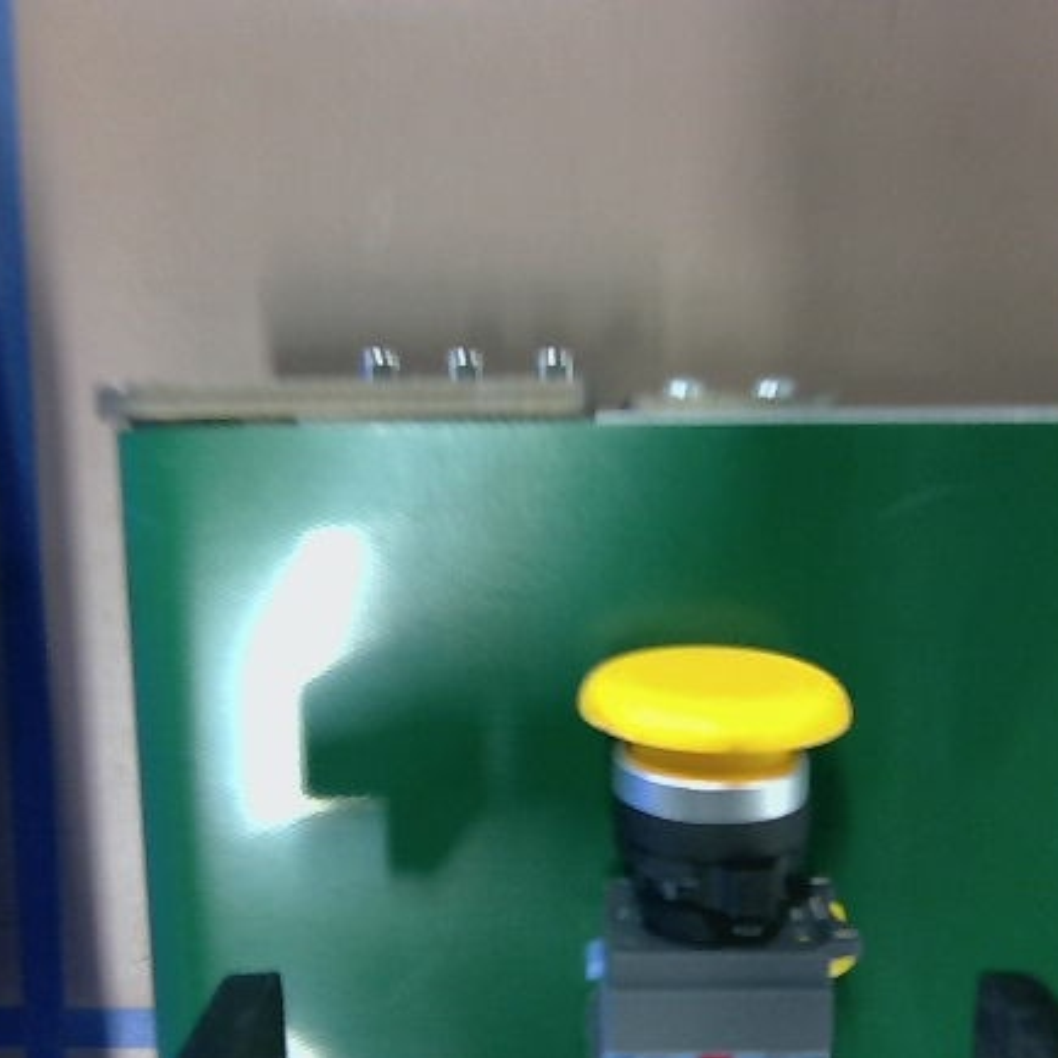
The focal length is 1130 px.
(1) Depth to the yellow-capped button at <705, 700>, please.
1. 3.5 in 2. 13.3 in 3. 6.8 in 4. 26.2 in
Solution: 3.
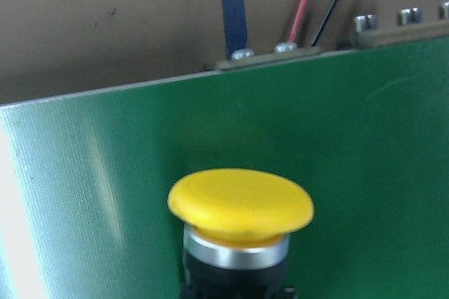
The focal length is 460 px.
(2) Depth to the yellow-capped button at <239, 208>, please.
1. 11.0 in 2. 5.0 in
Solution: 2.
